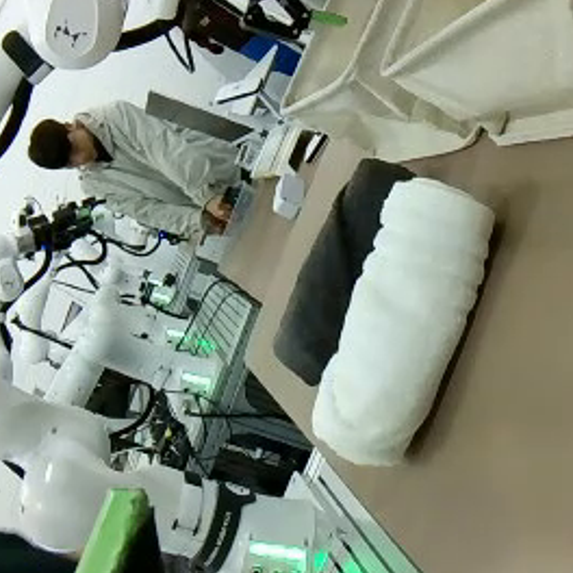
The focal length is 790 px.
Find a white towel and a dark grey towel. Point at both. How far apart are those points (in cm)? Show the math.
White towel: pixel (424, 268), depth: about 55.1 cm
Dark grey towel: pixel (309, 333), depth: about 70.9 cm
Offset across the image: about 11.0 cm
Depth offset = 70.9 - 55.1 = 15.8 cm
Distance = sqrt(offset across the image^2 + depth offset^2) = sqrt(11.0^2 + 15.8^2) = 19.3 cm
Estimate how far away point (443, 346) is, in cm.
55.5
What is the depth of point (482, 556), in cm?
45.1
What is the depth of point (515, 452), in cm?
46.5
